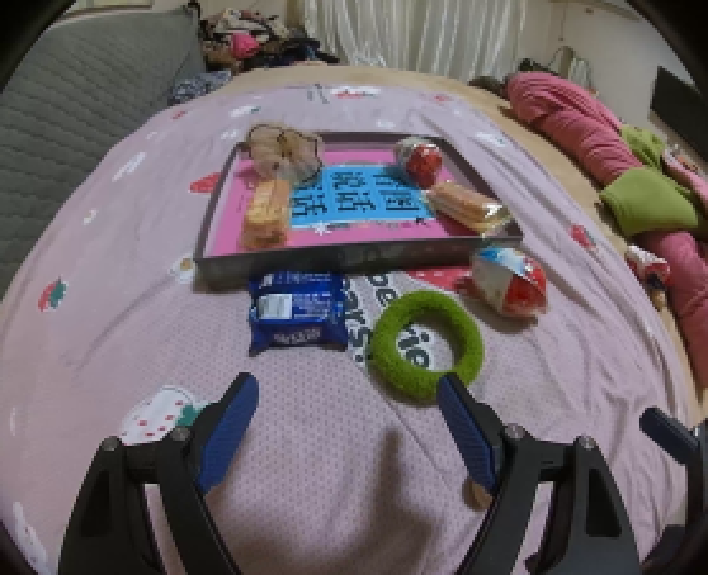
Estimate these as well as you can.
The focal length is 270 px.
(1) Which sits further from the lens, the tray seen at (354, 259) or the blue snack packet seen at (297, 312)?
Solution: the tray
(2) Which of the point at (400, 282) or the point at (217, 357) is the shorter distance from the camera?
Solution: the point at (217, 357)
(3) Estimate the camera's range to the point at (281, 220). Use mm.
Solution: roughly 225 mm
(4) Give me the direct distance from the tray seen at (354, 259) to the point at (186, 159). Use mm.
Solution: roughly 343 mm
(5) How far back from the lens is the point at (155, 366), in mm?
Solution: roughly 159 mm
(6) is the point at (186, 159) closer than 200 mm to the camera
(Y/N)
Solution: N
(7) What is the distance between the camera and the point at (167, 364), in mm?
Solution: roughly 162 mm
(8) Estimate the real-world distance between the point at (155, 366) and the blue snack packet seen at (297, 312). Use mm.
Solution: roughly 116 mm
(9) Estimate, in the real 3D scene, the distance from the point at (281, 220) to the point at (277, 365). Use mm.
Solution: roughly 124 mm
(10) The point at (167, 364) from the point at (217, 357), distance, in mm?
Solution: roughly 41 mm
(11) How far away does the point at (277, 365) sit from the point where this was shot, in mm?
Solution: roughly 174 mm
